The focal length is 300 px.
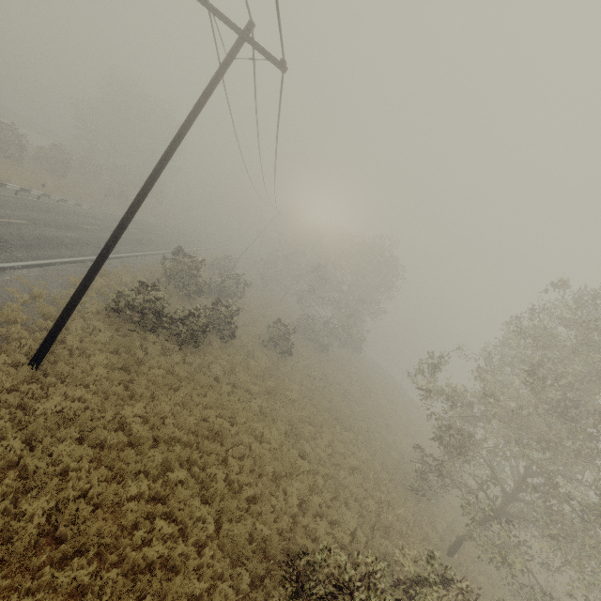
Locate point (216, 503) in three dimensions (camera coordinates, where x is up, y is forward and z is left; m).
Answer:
(-6.14, 9.07, 2.54)

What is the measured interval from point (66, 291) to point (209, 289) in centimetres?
1322

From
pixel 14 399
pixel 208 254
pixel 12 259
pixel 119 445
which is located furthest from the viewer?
pixel 208 254

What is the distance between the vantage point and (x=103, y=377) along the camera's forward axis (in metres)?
11.2

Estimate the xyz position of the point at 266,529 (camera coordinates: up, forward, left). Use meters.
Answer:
(-6.99, 9.18, 1.05)

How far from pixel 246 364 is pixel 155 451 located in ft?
31.5

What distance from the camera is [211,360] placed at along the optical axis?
16875 millimetres

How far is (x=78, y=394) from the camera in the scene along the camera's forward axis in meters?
9.62

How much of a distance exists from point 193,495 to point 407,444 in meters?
20.8

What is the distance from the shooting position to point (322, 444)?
16.1 m

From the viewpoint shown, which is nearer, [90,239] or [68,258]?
[68,258]

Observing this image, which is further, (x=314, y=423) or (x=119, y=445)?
(x=314, y=423)

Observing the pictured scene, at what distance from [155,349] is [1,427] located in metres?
7.48

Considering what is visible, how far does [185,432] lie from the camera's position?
11.1 meters

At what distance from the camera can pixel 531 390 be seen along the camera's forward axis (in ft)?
36.0

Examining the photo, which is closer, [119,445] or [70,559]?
[70,559]

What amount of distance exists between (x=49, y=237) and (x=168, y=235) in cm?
2286

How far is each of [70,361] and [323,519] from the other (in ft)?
35.9

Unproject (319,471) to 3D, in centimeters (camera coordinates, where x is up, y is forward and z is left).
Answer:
(-790, 1386, -89)

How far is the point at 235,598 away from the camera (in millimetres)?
7324

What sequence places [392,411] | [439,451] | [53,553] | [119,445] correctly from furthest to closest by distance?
[392,411]
[439,451]
[119,445]
[53,553]
